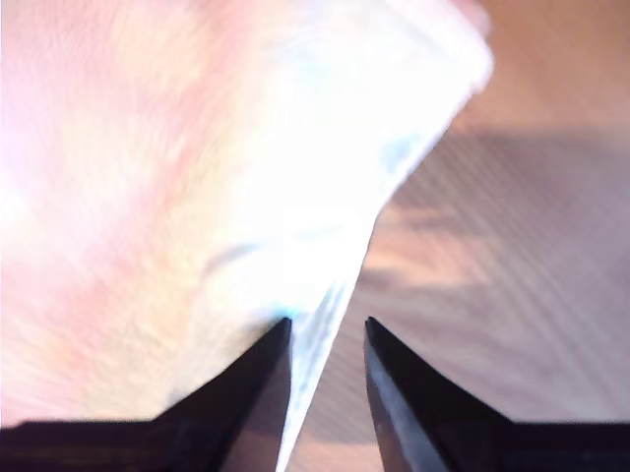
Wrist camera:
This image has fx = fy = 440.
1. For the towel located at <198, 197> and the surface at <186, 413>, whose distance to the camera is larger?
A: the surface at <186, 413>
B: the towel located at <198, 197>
B
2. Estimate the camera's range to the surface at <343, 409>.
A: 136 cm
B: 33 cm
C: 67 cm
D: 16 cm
D
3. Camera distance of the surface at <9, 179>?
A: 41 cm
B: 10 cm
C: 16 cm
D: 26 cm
C
